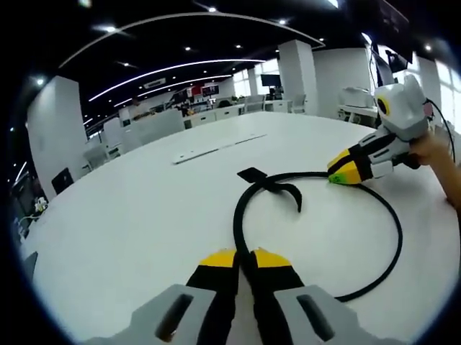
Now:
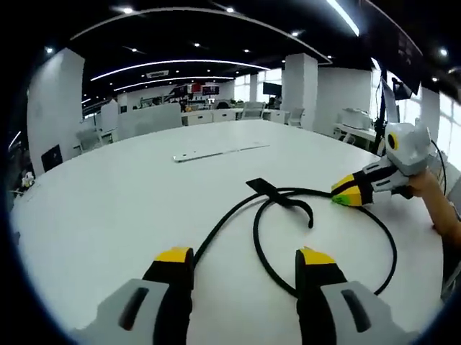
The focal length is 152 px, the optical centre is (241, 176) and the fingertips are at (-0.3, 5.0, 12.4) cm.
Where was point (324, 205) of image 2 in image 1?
[320, 186]
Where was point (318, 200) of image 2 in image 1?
[313, 182]
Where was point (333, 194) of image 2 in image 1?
[329, 173]
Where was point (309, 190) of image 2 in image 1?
[305, 173]
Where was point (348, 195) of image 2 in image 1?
[344, 172]
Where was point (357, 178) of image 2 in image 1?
[353, 152]
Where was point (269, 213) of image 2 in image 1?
[255, 201]
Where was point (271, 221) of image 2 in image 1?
[257, 209]
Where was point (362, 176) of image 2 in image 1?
[358, 149]
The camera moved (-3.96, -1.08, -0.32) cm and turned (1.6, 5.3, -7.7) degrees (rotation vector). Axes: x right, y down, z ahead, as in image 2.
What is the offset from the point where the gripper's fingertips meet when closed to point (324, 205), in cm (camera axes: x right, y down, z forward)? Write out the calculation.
Same point in image 1: (320, 186)
Lens distortion: too large to triangulate
Estimated depth ≈ 20.9 cm
Right of the camera ≈ 12.8 cm
Down from the camera ≈ 4.4 cm
Offset = (right, down, depth) − fingertips = (12.8, 4.4, 20.9) − (-0.3, 5.0, 12.4) = (13.1, -0.6, 8.5) cm
Between the fingers? no
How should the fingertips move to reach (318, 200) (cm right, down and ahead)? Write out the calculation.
Same point in image 1: (313, 182)
Lens distortion: too large to triangulate
Estimated depth ≈ 21.9 cm
Right of the camera ≈ 12.1 cm
Down from the camera ≈ 3.8 cm
Offset = (right, down, depth) − fingertips = (12.1, 3.8, 21.9) − (-0.3, 5.0, 12.4) = (12.4, -1.2, 9.5) cm
Between the fingers? no
